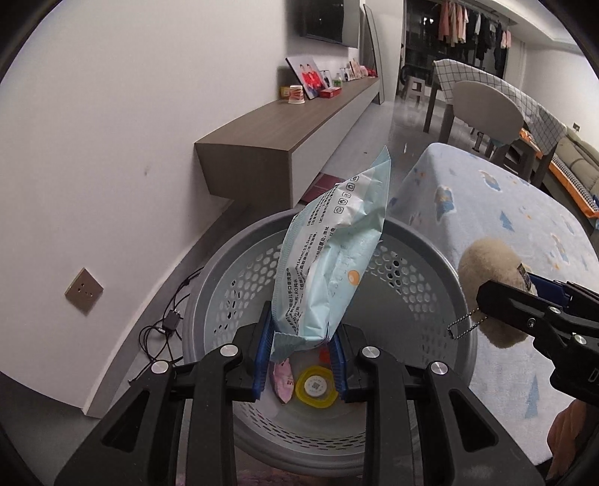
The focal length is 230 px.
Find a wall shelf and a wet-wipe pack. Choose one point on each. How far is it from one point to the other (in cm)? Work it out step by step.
Wall shelf: pixel (284, 123), depth ≈ 65.8 cm
Wet-wipe pack: pixel (331, 257), depth ≈ 9.2 cm
Offset across the image ≈ 41.5 cm
Depth offset = 65.8 - 9.2 = 56.6 cm
Total distance = √(offset across the image² + depth offset²) = √(41.5² + 56.6²) = 70.2 cm
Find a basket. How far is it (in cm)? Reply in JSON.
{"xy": [430, 261], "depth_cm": 21.8}
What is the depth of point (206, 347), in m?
0.17
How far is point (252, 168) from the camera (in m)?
0.59
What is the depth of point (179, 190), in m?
0.61
